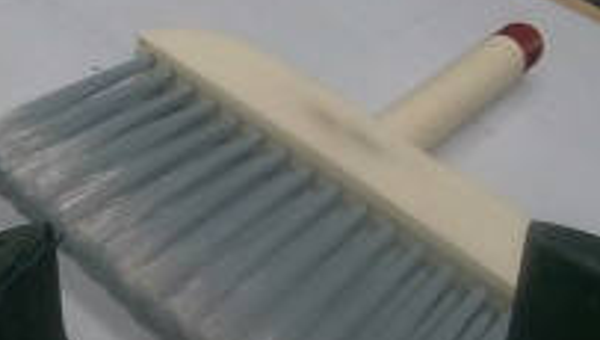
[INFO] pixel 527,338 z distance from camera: 9.6 cm.
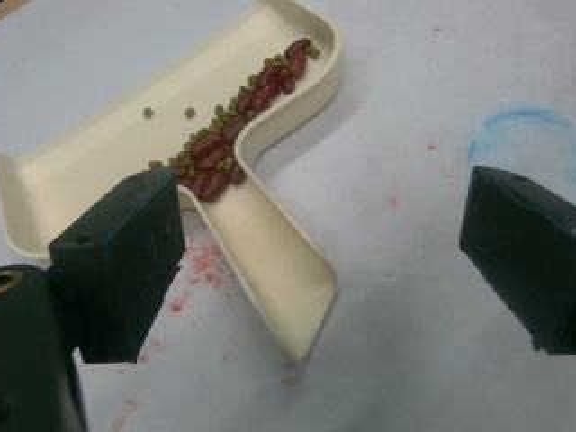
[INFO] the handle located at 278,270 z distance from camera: 14.9 cm.
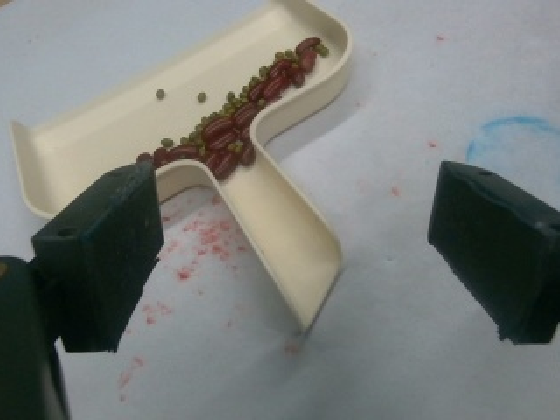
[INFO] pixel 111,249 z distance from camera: 7.8 cm.
